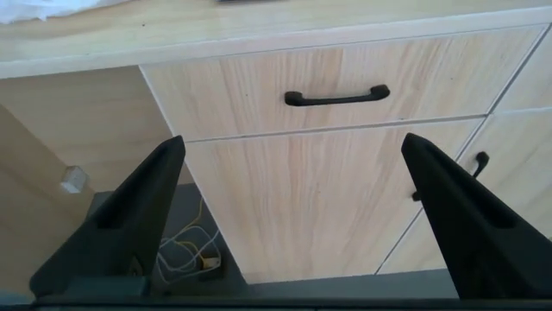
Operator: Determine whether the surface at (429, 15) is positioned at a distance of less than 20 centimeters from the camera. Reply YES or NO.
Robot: NO.
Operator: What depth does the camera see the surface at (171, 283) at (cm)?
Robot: Approximately 108.6 centimeters.
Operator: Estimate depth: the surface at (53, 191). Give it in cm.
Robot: About 110.5 centimeters.
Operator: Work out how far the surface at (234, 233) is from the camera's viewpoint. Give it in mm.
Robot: Maybe 700 millimeters.
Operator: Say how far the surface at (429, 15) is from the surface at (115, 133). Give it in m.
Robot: Approximately 1.079 meters.
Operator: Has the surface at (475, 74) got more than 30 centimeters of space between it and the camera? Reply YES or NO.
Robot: YES.
